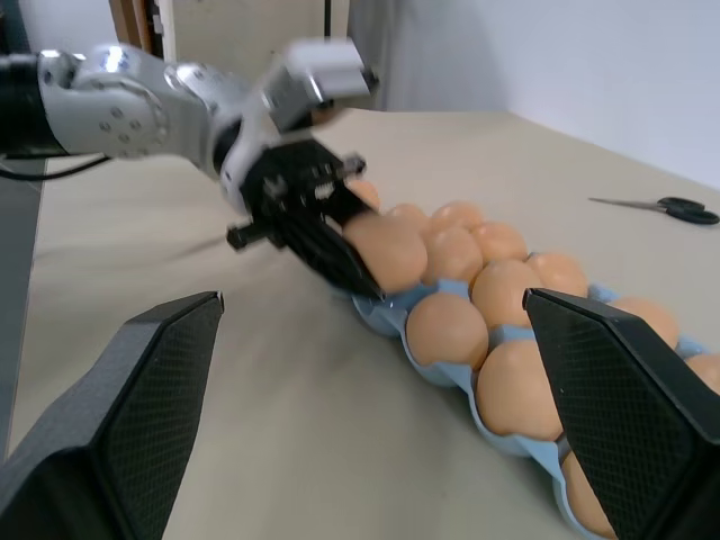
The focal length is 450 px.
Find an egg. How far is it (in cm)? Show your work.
Position in the image: (446, 331)
Edges: (406, 326), (487, 332)
Size in the image = √((487 - 406)² + (332 - 326)²) = 81 px
True size ≈ 4.2 cm
Distance from the camera = focal length × true size / size in the image = 450 × 4.2 / 81 = 23.3 cm
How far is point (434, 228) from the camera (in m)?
0.325
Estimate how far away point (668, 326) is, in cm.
25.1
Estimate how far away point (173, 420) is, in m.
0.074
